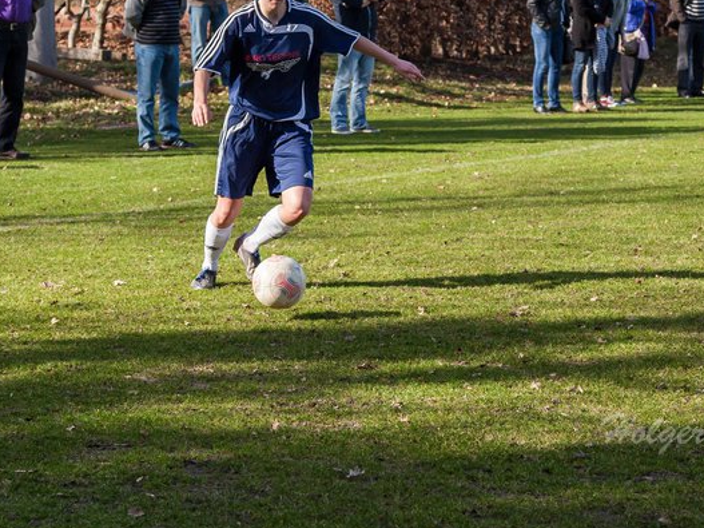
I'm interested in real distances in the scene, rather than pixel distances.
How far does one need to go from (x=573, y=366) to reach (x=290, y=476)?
1.92 meters

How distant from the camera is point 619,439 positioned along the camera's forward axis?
6.23 metres

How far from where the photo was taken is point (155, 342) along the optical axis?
25.4 feet

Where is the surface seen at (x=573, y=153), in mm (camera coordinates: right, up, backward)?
(2039, 1024, -15885)

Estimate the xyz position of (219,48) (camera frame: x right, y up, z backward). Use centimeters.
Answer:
(-67, 108, -860)

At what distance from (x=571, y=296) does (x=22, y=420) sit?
335 centimetres

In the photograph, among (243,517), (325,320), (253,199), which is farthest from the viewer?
(253,199)

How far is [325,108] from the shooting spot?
19868mm

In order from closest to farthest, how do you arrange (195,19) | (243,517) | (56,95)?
(243,517), (195,19), (56,95)

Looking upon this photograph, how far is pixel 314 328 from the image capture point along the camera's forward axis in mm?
8096

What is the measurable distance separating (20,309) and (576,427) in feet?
10.6

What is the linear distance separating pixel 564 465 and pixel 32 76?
50.1ft

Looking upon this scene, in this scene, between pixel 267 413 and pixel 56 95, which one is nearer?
pixel 267 413

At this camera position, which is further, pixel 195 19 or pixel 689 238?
pixel 195 19

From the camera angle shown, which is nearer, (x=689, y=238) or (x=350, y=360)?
(x=350, y=360)

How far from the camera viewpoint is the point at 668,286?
29.7ft

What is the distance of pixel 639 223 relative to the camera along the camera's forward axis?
11320mm

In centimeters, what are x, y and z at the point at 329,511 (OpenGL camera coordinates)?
(-7, -77, -543)

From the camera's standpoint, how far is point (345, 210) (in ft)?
39.6

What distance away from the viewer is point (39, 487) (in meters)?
5.64

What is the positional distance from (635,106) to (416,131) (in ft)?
15.9

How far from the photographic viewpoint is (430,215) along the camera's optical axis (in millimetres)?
11692

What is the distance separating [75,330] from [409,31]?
688 inches
